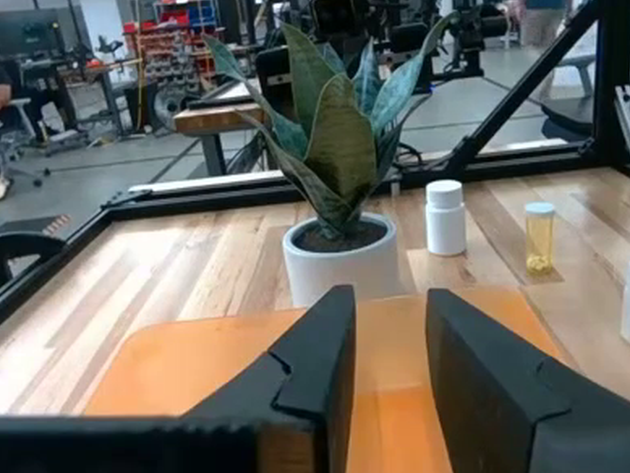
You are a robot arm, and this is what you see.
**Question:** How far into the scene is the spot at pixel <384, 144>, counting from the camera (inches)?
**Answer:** The spot at pixel <384, 144> sits about 16.7 inches away.

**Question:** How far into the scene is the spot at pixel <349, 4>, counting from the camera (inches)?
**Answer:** The spot at pixel <349, 4> sits about 20.6 inches away.

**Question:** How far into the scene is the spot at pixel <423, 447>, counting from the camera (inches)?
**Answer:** The spot at pixel <423, 447> sits about 13.0 inches away.

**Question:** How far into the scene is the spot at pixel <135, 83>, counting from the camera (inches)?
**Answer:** The spot at pixel <135, 83> sits about 189.8 inches away.

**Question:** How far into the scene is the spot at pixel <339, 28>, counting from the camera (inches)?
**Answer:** The spot at pixel <339, 28> sits about 21.1 inches away.

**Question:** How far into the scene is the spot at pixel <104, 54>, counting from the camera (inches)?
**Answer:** The spot at pixel <104, 54> sits about 194.1 inches away.

